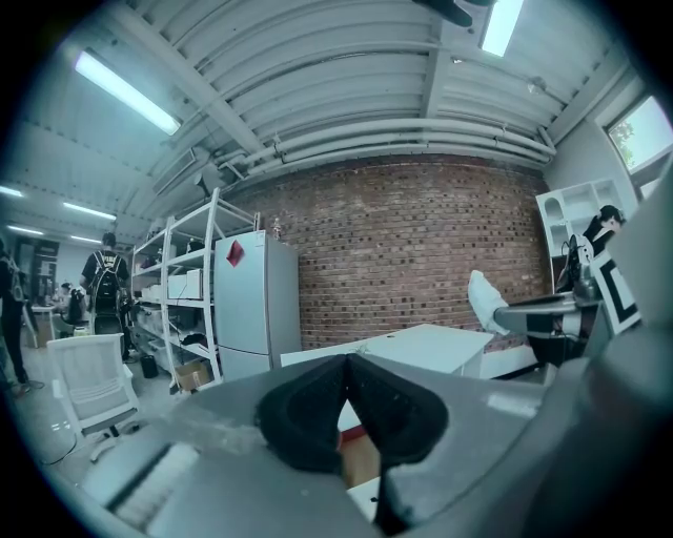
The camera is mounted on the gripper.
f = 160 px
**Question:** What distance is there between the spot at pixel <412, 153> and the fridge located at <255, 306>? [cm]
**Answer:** 213

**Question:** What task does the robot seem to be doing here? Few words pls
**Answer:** Unclear, gripper isn't visibly holding anything

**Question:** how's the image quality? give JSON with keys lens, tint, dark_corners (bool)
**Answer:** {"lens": "fisheye", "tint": "cool teal", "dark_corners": true}

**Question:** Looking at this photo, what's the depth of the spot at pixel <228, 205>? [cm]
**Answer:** 133

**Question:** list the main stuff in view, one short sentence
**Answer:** There's a fridge, white shelving, a white office chair, a white table, a brick wall, ceiling lights, a few people and black gripper fingers.

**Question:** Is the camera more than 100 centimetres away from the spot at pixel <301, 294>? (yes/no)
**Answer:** yes

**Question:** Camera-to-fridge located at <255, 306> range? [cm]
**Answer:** 102

